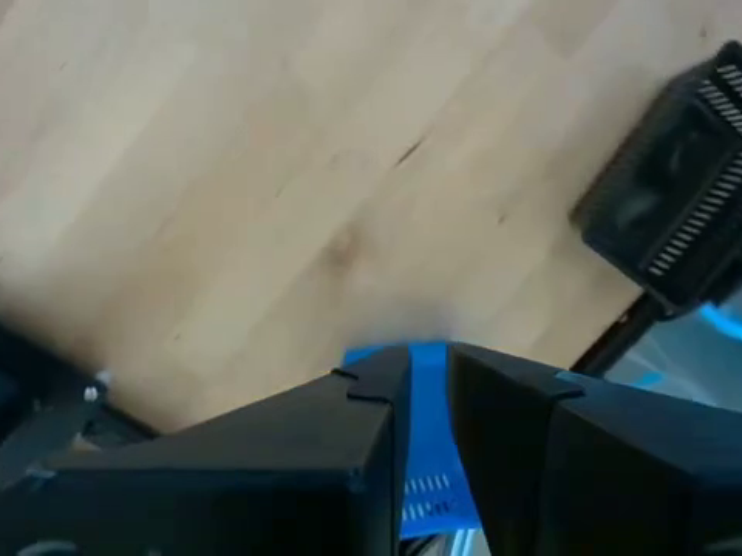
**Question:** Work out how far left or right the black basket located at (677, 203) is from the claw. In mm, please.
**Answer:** Right: 232 millimeters.

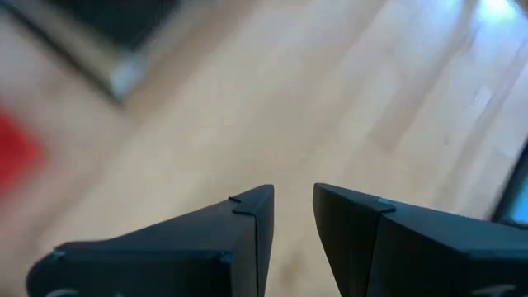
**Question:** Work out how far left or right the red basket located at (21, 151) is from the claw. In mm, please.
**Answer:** Left: 285 millimeters.

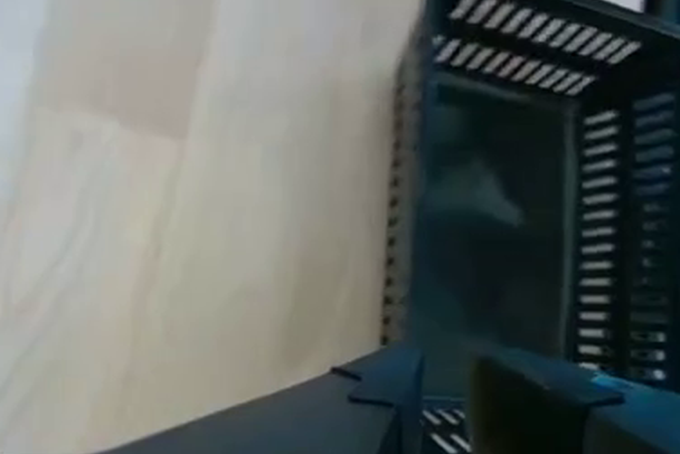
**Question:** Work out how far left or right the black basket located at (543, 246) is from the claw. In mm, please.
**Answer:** Right: 58 millimeters.

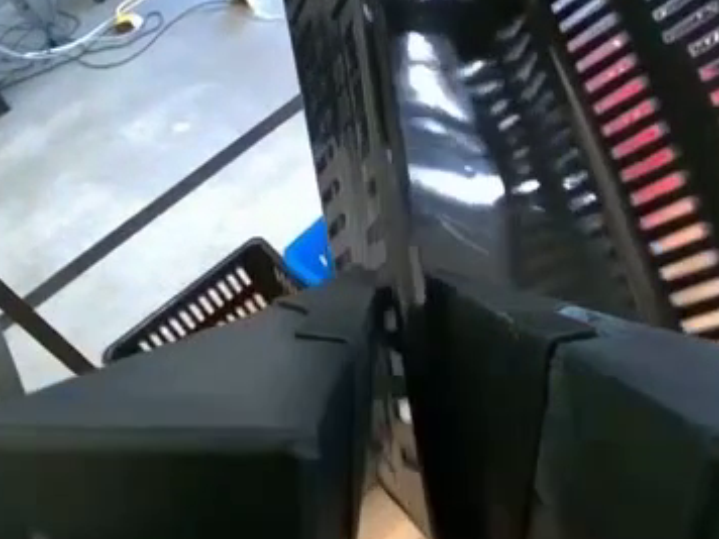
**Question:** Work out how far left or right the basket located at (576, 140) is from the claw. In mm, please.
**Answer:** Right: 78 millimeters.

